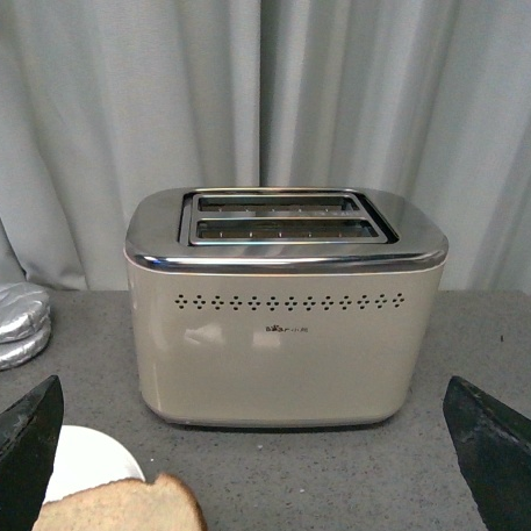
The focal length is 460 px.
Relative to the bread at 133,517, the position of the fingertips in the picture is higher.
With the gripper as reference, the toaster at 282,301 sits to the right.
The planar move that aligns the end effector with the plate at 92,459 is 10.2 centimeters to the left and 24.3 centimeters down.
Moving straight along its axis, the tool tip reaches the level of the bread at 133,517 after 11.9 centimeters.
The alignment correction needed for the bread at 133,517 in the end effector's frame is 6.0 centimeters to the left and 23.0 centimeters down.
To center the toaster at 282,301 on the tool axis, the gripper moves 4.6 centimeters to the right and 10.7 centimeters down.
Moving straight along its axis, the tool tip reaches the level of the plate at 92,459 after 17.8 centimeters.
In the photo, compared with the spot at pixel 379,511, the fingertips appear higher.
